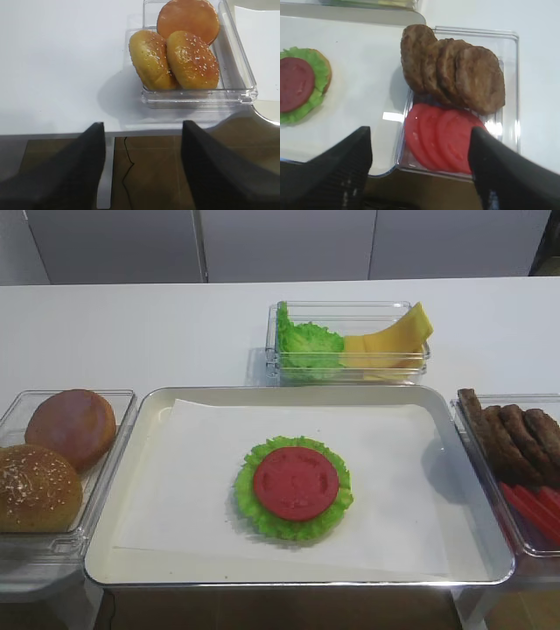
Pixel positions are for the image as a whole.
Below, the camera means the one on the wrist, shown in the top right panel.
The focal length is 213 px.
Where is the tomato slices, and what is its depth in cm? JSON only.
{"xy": [444, 137], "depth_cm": 24.2}
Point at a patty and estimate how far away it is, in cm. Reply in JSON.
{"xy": [480, 79], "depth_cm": 26.8}
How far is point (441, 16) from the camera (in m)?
0.367
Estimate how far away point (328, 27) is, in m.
0.379
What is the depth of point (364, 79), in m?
0.333
